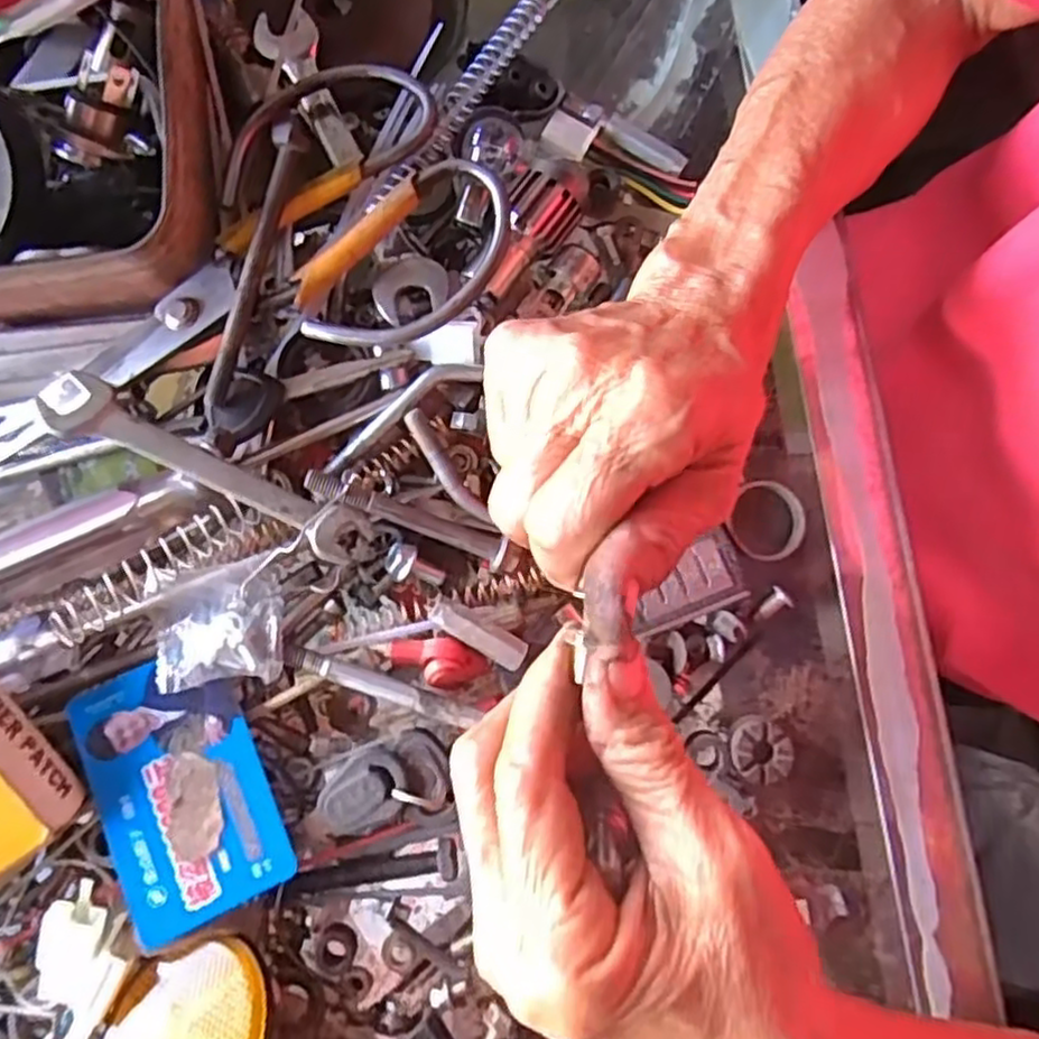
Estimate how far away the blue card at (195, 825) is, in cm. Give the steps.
Opposite edges: (133, 671), (224, 918)
Physical size ≈ 9.2 cm
Size in pixels = √((224 − 133)² + (918 − 671)²) = 263 px
Focal length ≈ 780 px
Depth = focal length × physical size / size in pixels = 780 × 9.2 / 263 = 27.3 cm
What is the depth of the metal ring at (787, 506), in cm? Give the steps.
Opposite edges: (766, 478), (766, 564)
Physical size ≈ 3.3 cm
Size in pixels = 564 − 478 = 86 px
Depth = focal length × physical size / size in pixels = 780 × 3.3 / 86 = 29.9 cm
